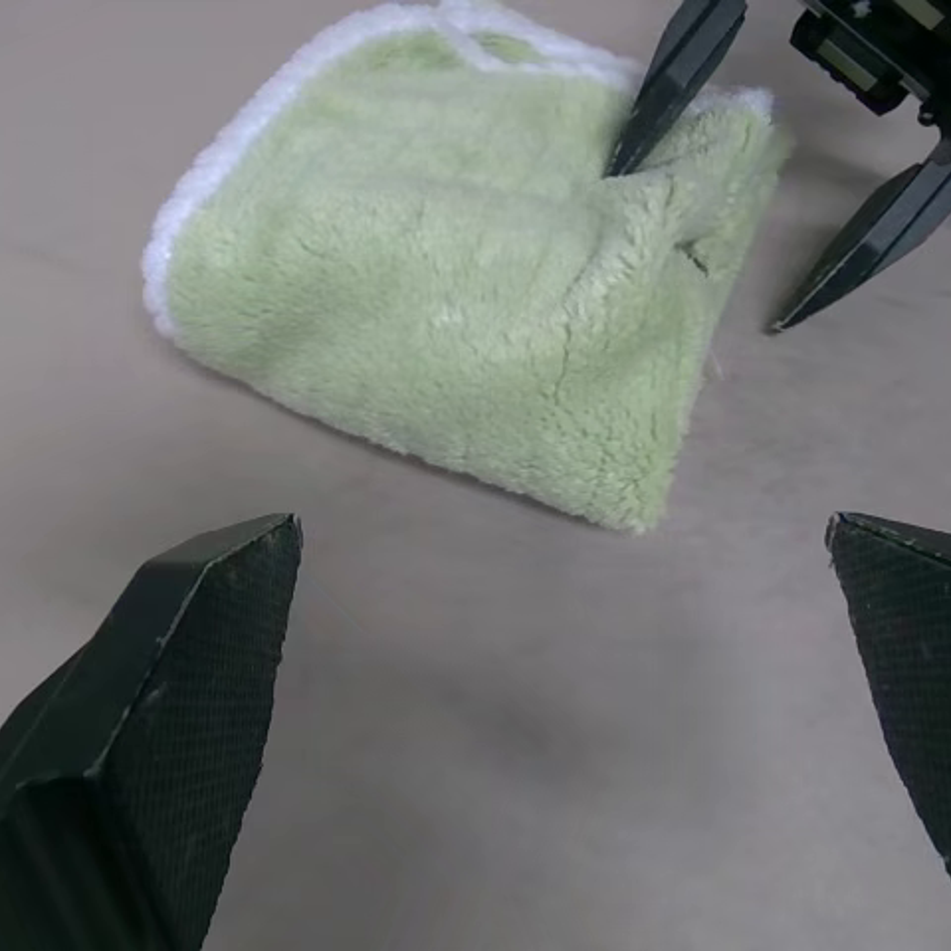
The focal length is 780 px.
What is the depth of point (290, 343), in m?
0.164
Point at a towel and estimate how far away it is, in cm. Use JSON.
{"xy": [452, 298], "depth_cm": 15.6}
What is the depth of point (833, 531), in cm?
10.5
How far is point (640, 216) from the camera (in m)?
0.163
